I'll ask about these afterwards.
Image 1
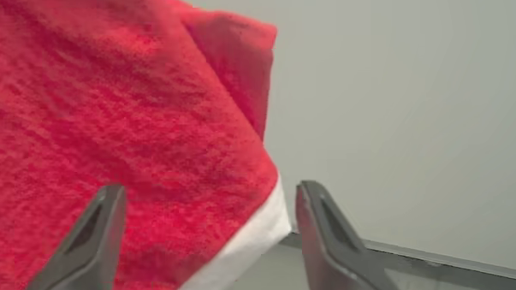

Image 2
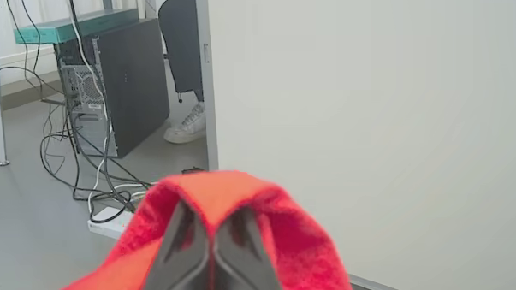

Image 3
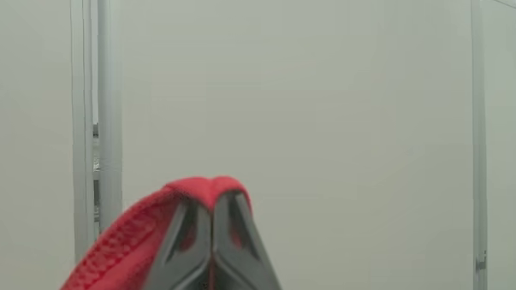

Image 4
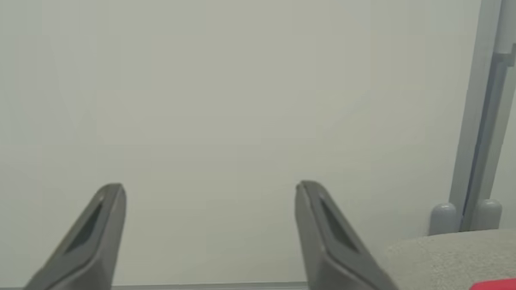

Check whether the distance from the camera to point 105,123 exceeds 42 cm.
Yes.

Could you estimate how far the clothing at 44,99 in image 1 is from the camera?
By my estimate, the clothing at 44,99 in image 1 is 12.8 cm from the camera.

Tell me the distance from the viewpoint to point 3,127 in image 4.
From where the picture was taken, point 3,127 in image 4 is about 66.2 cm away.

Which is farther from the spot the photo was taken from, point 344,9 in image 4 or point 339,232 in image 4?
Of the pair point 344,9 in image 4 and point 339,232 in image 4, the one farther out is point 344,9 in image 4.

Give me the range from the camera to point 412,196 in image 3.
The camera is separated from point 412,196 in image 3 by 101.3 cm.

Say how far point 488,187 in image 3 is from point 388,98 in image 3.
Point 388,98 in image 3 lies at a distance from point 488,187 in image 3 of about 41.5 cm.

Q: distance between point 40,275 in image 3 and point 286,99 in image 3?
The direct distance between point 40,275 in image 3 and point 286,99 in image 3 works out to 52.6 cm.

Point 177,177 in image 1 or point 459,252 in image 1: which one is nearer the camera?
Of point 459,252 in image 1 and point 177,177 in image 1, the one nearer the lens is point 177,177 in image 1.

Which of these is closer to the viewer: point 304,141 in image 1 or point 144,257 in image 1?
Of point 304,141 in image 1 and point 144,257 in image 1, nearest the camera position is point 144,257 in image 1.

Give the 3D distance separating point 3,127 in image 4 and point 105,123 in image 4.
Point 3,127 in image 4 and point 105,123 in image 4 sit about 17.5 cm from each other.

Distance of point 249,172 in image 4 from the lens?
The depth of point 249,172 in image 4 is 72.0 cm.

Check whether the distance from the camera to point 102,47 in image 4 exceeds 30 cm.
Yes.

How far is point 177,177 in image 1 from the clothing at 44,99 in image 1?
From point 177,177 in image 1 to the clothing at 44,99 in image 1 it is 5.0 cm.

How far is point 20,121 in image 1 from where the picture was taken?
Seen from the camera, point 20,121 in image 1 lies at a depth of 12.6 cm.

